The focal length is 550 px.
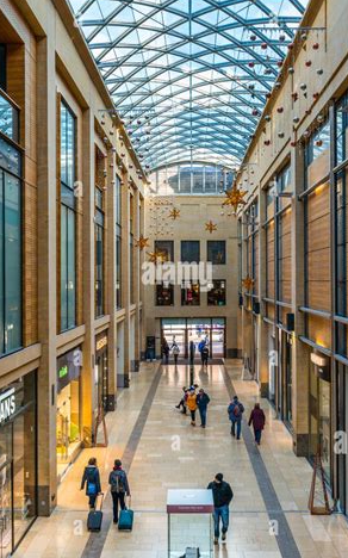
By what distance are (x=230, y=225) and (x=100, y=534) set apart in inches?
1448

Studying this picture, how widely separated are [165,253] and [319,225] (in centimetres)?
3132

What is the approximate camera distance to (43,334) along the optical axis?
13.4 m

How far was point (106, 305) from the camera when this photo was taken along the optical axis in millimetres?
24952

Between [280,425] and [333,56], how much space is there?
14539 millimetres

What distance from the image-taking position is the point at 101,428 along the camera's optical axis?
20548mm

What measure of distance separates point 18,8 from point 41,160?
3280mm

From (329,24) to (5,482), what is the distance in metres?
12.7

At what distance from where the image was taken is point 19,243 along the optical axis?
12.3m

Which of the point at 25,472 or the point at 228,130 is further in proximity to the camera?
the point at 228,130

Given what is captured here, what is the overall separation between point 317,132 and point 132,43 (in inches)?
513

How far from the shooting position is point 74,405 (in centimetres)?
1784

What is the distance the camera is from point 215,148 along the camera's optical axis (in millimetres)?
45699

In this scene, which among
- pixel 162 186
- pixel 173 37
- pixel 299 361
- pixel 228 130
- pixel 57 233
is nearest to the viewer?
pixel 57 233

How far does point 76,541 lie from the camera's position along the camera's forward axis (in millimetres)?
11376

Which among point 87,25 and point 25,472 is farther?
point 87,25

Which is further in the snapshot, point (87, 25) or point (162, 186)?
point (162, 186)

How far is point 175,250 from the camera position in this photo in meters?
46.7

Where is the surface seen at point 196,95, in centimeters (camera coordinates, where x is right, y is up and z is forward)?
(135, 1115, 3406)

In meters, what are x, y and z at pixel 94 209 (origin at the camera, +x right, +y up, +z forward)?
(-3.07, 2.69, 21.41)

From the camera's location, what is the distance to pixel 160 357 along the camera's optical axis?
45.9 meters

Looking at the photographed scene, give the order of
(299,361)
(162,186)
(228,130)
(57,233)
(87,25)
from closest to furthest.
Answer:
1. (57,233)
2. (299,361)
3. (87,25)
4. (228,130)
5. (162,186)

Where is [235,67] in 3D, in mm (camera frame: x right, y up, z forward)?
(3152, 10829, 28671)
